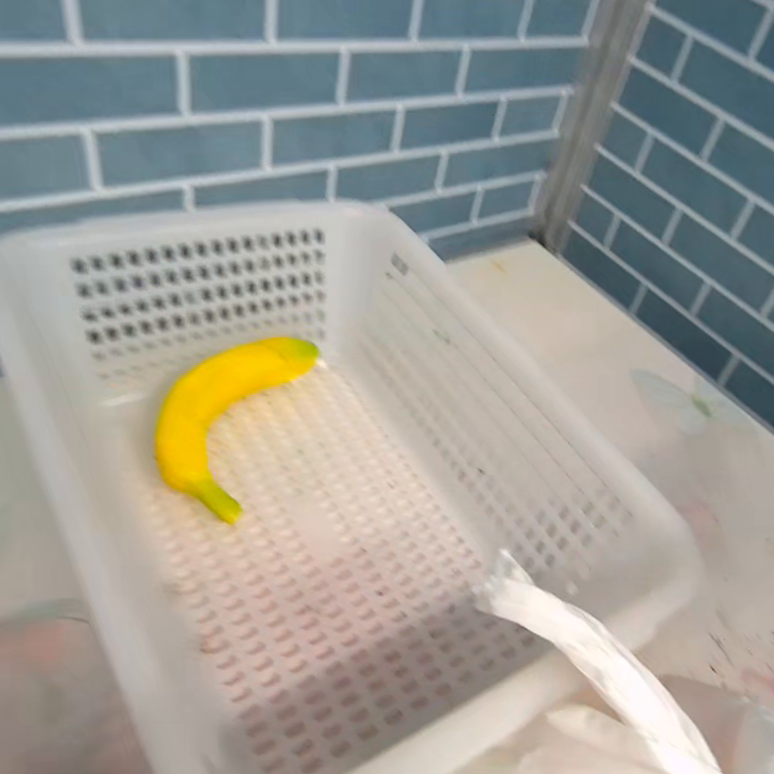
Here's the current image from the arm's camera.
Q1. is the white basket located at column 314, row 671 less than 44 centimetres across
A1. yes

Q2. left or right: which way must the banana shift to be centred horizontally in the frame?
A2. right

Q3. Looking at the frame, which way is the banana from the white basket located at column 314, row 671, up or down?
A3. up

